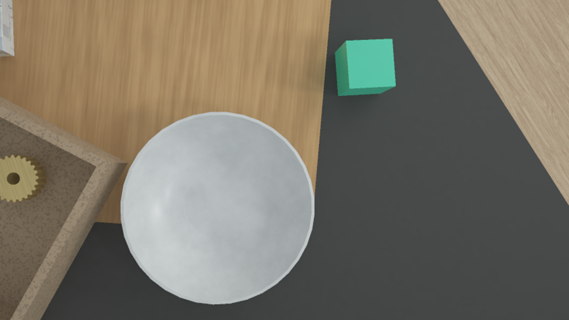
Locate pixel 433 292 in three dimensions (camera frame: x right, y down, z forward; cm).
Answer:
(18.0, 16.0, 55.0)

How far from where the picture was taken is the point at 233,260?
1.673 ft

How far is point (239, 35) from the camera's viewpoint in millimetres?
525

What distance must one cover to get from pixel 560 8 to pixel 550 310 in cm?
107.8

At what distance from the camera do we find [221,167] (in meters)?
0.517

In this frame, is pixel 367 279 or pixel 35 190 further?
pixel 367 279

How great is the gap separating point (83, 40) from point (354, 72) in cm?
30.1

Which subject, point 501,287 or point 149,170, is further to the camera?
point 501,287

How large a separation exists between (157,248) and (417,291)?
309 mm

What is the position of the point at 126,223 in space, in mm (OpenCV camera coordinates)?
(-159, 64, 458)

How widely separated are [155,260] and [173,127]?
0.141 metres

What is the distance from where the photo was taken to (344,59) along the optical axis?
1.638 feet

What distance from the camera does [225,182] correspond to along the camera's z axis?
1.697 feet

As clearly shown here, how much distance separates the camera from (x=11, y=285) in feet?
1.607

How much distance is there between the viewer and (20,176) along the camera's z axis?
1.541 feet

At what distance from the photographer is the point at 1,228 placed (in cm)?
48.9
